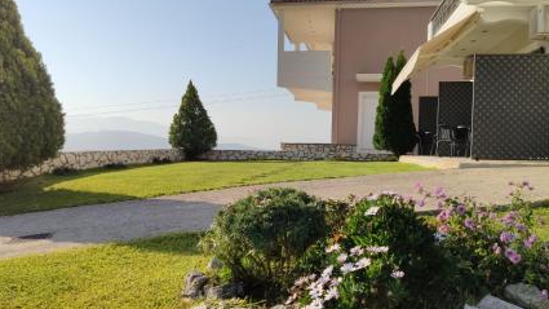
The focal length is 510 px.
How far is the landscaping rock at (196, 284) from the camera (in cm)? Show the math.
Opposite edges: (198, 271), (192, 298)
Actual span ≈ 30.7 cm
Apparent span = √((198 - 192)² + (298 - 271)²) = 28 px
Distance = focal length × actual span / apparent span = 510 × 30.7 / 28 = 559.2 cm
